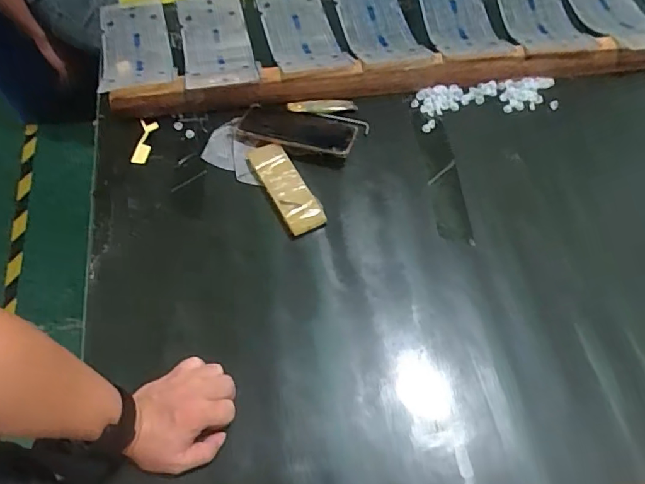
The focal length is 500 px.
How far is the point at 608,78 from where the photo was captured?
72.5 cm

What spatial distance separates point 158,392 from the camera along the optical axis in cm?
50.5

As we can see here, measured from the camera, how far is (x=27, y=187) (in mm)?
1535

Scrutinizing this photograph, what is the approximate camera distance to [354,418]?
52.7 cm

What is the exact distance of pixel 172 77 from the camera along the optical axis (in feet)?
2.343

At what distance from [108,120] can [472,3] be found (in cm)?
58.6

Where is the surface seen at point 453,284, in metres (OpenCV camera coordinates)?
(0.155, 0.050, 0.597)

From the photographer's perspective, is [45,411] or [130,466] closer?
[45,411]

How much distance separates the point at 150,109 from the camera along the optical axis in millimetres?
707

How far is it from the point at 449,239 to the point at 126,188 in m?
0.428

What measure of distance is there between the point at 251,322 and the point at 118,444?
18.2 centimetres

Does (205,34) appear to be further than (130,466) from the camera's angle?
Yes

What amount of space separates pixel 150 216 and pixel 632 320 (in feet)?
2.010

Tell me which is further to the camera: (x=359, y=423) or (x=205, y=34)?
(x=205, y=34)

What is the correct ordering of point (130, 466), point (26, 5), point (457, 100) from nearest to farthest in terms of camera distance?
point (130, 466), point (457, 100), point (26, 5)

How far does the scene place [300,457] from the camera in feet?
1.698

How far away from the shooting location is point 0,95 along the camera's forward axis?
4.868ft

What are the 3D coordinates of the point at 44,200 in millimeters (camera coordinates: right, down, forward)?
(-858, -129, 1517)

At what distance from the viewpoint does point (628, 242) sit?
0.602m

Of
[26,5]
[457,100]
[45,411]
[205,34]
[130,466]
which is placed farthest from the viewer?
[26,5]

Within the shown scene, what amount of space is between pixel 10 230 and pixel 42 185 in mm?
165

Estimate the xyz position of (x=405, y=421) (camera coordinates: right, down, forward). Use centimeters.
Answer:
(8.6, 18.8, 52.6)

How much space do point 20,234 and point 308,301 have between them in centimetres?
126.7
